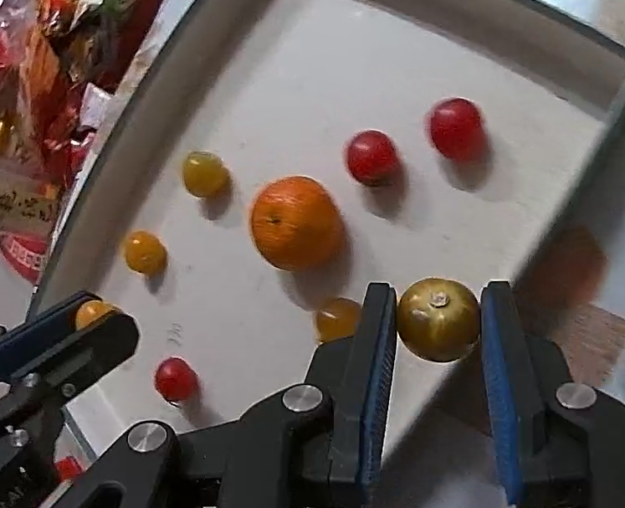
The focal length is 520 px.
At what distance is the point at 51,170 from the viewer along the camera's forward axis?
2.082 feet

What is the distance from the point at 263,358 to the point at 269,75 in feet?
0.45

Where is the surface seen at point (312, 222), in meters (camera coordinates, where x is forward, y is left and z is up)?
(0.194, 0.000, 0.012)

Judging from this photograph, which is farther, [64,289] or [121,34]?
[121,34]

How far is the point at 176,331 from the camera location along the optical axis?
25.8 centimetres

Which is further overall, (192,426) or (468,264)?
(192,426)

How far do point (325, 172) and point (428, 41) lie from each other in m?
0.07

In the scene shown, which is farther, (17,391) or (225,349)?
(225,349)

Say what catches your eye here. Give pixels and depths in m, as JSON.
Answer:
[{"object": "brownish-yellow tomato", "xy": [439, 320], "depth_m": 0.114}, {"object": "orange", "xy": [294, 223], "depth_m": 0.193}]

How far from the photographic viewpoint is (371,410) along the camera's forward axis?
0.09 meters

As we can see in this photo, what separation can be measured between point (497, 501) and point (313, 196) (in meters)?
0.14

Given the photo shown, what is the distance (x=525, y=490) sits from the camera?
6.7 centimetres

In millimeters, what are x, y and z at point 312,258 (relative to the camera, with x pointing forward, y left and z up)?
(202, 0, -2)

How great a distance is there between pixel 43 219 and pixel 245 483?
0.66 meters

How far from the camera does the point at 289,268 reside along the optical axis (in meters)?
0.21

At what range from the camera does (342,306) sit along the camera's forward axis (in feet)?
0.64

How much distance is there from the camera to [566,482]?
0.07 meters

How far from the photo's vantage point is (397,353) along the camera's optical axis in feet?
0.65
